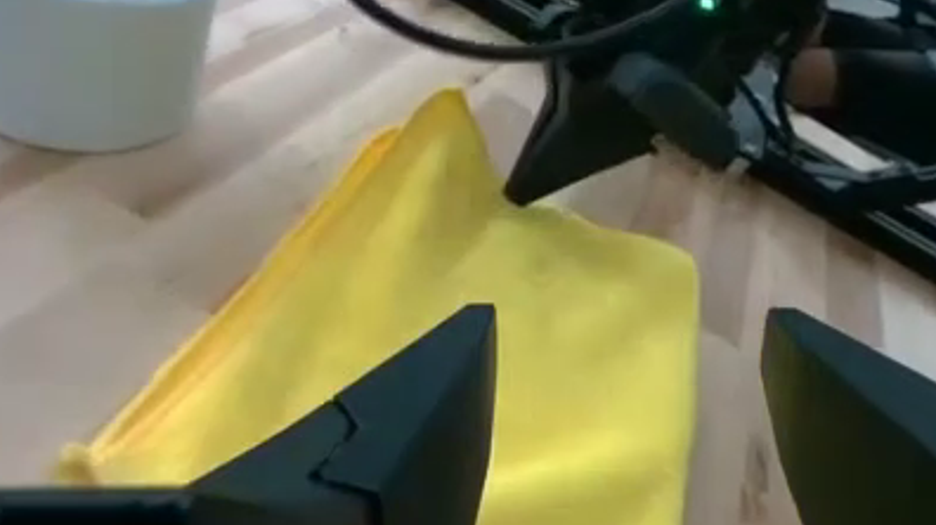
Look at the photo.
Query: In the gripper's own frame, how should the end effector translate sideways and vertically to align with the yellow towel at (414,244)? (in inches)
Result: Left by 3.3 inches / down by 3.1 inches.
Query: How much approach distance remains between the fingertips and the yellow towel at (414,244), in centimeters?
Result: 22.8 centimeters.
